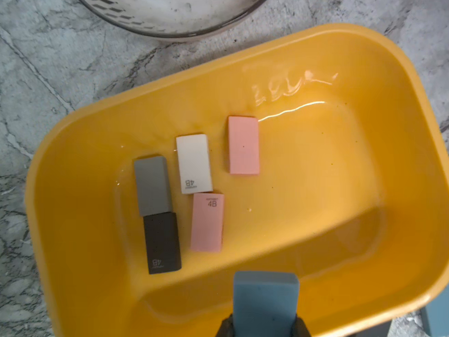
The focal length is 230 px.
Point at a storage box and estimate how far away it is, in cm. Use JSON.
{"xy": [72, 202], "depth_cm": 15.4}
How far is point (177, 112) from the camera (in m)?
0.164
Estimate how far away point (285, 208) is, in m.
0.189
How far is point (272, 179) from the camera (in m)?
0.190
